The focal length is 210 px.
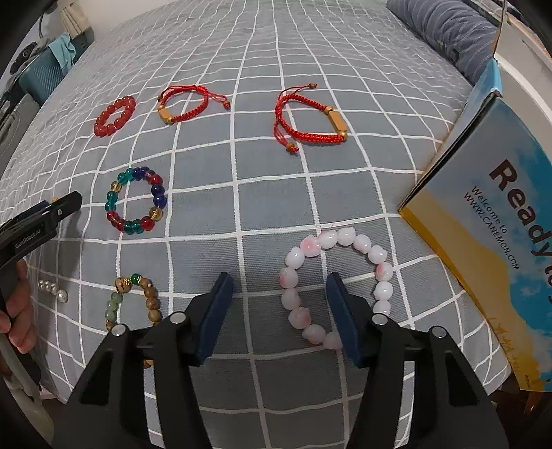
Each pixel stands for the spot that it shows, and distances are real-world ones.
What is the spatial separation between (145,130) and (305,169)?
16.3 cm

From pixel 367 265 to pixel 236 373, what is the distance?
10.2 cm

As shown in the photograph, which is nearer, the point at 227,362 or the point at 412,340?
the point at 412,340

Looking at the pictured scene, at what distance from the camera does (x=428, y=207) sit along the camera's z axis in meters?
0.11

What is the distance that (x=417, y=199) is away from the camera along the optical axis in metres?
0.12

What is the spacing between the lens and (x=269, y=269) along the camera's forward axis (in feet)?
0.40

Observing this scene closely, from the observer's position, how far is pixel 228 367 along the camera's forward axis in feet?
0.32

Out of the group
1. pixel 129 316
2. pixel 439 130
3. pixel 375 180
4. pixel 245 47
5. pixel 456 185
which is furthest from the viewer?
pixel 245 47

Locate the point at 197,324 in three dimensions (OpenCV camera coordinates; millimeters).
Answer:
(-33, 38, 71)

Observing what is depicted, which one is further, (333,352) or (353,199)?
(353,199)

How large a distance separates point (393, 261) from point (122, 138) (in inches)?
10.57

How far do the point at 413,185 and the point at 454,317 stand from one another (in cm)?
10.9

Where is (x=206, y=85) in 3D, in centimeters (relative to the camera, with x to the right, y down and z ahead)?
(-8.6, -15.9, 19.2)

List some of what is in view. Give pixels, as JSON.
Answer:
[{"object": "pink-and-white bead bracelet", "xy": [345, 237]}, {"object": "blue-and-yellow box", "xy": [483, 225]}]

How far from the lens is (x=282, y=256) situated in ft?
0.41

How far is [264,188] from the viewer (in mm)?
139

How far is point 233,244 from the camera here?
126 mm

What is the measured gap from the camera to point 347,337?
0.07 metres
